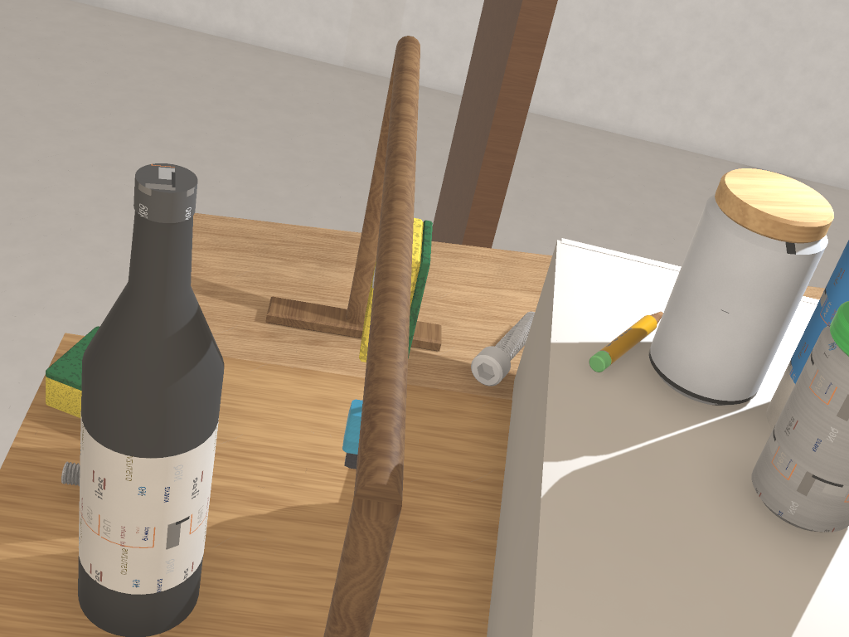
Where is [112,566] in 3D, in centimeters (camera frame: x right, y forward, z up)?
(-18.3, 62.1, -14.6)

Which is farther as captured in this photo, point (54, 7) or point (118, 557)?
point (54, 7)

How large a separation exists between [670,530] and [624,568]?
4.8 cm

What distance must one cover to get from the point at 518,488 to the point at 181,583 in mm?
234

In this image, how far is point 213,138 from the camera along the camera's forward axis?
10.272 ft

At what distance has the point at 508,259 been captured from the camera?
1138mm

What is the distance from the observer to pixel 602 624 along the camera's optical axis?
542 millimetres

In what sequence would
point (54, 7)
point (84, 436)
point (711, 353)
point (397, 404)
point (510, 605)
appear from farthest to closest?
point (54, 7), point (711, 353), point (510, 605), point (84, 436), point (397, 404)

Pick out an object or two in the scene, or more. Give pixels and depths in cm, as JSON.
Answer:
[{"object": "bolt", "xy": [502, 354], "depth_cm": 93.5}, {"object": "marker", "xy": [624, 342], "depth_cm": 74.5}]

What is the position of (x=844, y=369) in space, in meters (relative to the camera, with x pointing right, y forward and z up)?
(0.229, 0.576, -0.028)

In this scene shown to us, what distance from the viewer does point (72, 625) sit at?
65.3cm

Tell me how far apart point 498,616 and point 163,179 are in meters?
0.348

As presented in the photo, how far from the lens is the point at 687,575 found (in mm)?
584

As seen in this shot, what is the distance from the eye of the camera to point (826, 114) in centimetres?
363.8

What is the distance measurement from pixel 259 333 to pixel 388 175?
0.354m

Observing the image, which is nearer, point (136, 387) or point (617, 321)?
point (136, 387)

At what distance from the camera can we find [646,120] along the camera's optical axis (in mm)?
3741

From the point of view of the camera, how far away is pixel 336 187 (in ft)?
9.937
